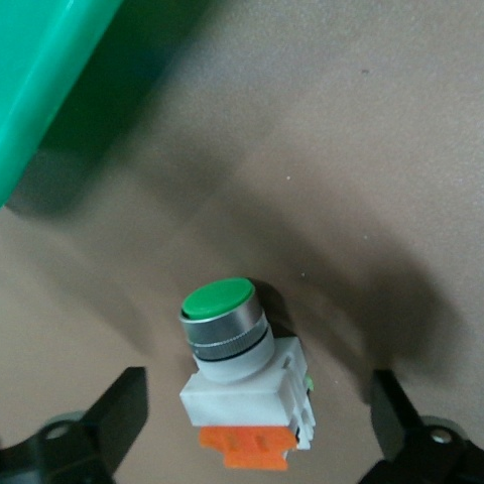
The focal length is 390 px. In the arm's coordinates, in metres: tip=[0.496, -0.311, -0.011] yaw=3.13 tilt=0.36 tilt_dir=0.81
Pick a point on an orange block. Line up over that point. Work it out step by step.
Orange block: at (252, 446)
Going straight down, the gripper lands at: (260, 394)
Gap right in the image: about 0.008 m, ignoring height (the point only appears left of the landing spot because of the viewpoint)
Gap up in the image: about 0.006 m, ignoring height (the point only appears below the landing spot because of the viewpoint)
Image right, in the arm's axes = (cos(yaw), sin(yaw)) = (cos(3.13), sin(3.13)) = (-1.000, 0.012)
Image up, in the arm's axes = (-sin(yaw), cos(yaw)) = (-0.012, -1.000)
Move = gap right * image right + gap up * image up = 0.008 * (-1.000, 0.012) + 0.006 * (-0.012, -1.000) = (-0.008, -0.006) m
New position = tip + move = (0.496, -0.311) + (-0.008, -0.006) = (0.488, -0.317) m
Length of the move = sqrt((-0.008)^2 + (-0.006)^2) = 0.010 m
Already lined up (within 0.02 m)? 0.010 < 0.02, so yes
